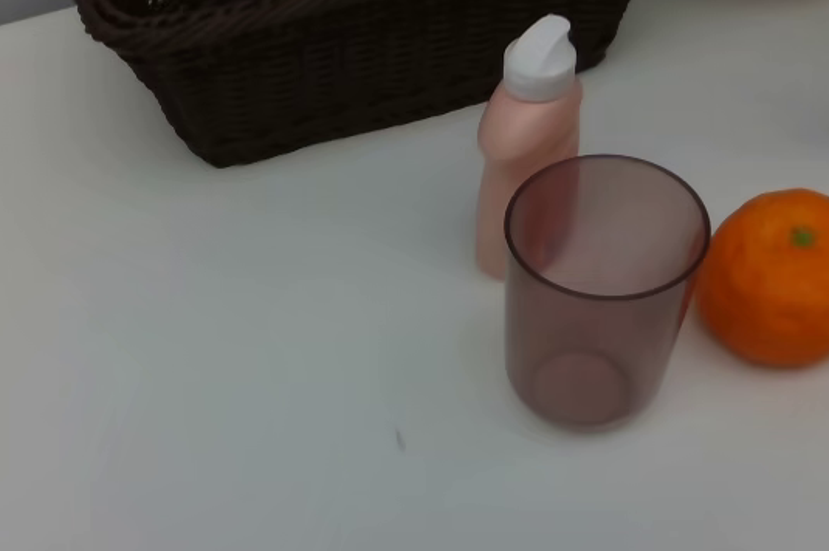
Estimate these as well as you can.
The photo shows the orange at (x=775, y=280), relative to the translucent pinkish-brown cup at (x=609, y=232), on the right.
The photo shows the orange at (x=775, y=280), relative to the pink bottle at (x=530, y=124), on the right.
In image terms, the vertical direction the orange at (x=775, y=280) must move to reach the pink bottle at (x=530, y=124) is up.
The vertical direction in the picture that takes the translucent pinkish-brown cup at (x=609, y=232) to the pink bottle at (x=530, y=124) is up.
